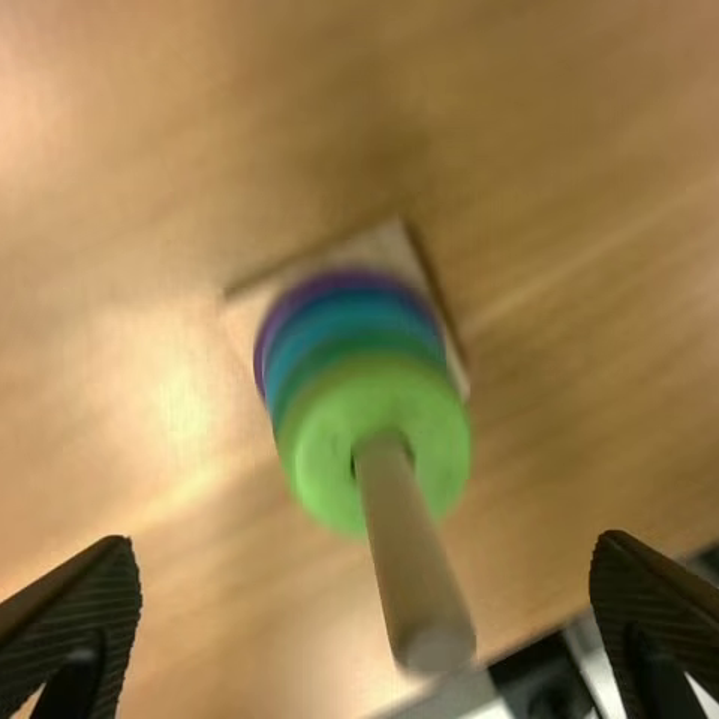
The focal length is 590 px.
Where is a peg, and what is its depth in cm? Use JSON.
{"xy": [414, 592], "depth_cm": 9.9}
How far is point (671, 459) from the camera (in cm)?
30.8
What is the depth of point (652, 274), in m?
0.276
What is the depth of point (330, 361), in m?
0.168
